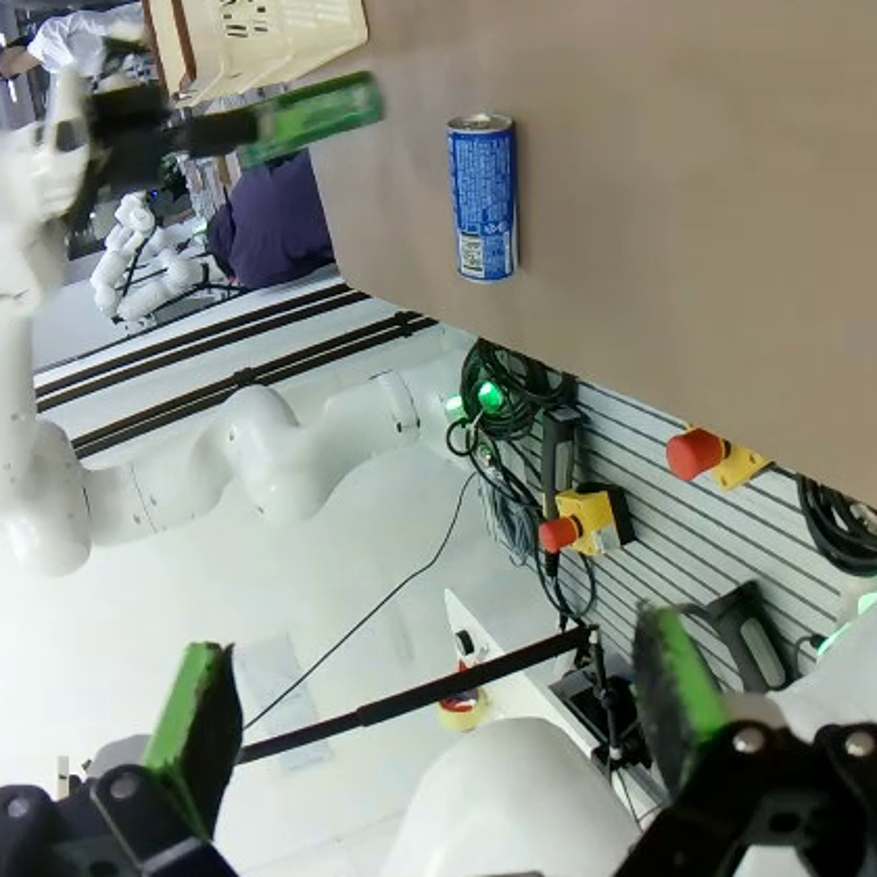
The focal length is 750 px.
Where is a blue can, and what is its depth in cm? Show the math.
Pixel: (479, 138)
Endpoints: (454, 199), (515, 195)
Apparent size = √((515 - 454)² + (199 - 195)²) = 61 px
True size ≈ 4.9 cm
Distance = focal length × true size / apparent size = 750 × 4.9 / 61 = 60.2 cm
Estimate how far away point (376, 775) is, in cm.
176.3
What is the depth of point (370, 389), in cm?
109.2
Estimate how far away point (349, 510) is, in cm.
184.4
